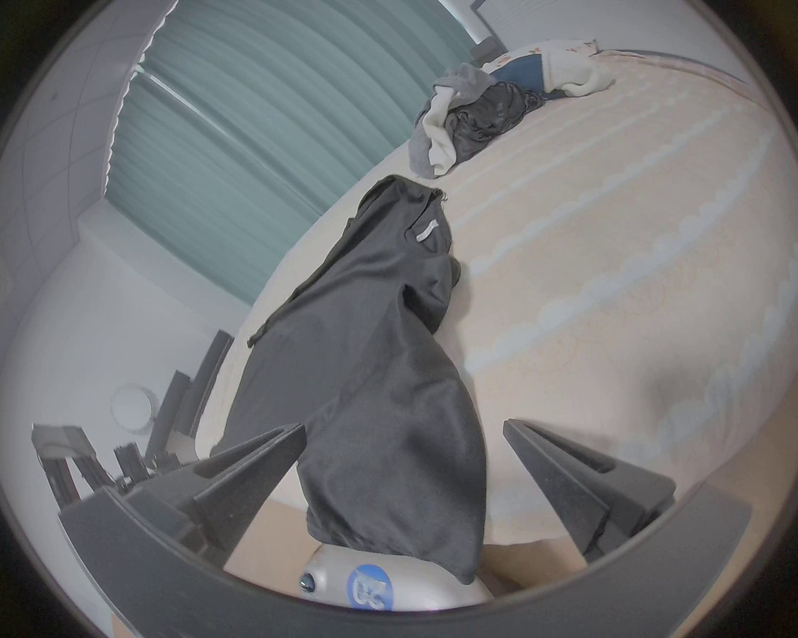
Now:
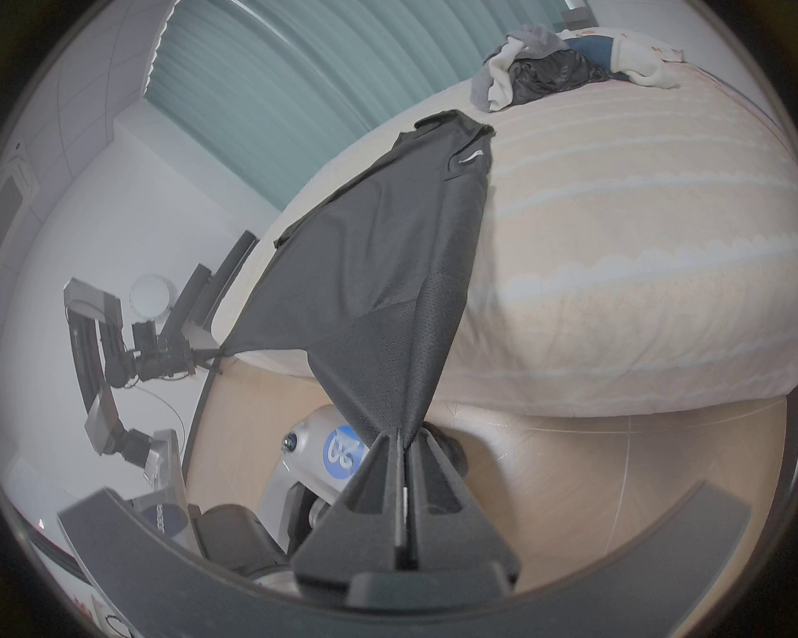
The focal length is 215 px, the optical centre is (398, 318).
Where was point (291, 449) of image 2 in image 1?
[310, 590]
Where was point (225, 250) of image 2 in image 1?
[202, 353]
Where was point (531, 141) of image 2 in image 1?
[501, 210]
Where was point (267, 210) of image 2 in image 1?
[238, 307]
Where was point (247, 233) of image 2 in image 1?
[221, 333]
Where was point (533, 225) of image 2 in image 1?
[558, 373]
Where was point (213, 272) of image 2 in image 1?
[192, 377]
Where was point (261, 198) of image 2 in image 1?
[230, 295]
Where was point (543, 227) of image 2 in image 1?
[575, 376]
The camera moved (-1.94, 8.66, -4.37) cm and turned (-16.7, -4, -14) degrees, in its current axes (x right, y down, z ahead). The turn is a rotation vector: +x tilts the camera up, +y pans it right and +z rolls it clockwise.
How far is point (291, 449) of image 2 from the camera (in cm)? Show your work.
Same point in image 1: (310, 590)
Lens distortion: too large to triangulate
Depth ≈ 36.9 cm
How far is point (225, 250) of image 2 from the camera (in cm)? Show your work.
Same point in image 1: (202, 353)
Lens distortion: too large to triangulate
Depth ≈ 195.1 cm
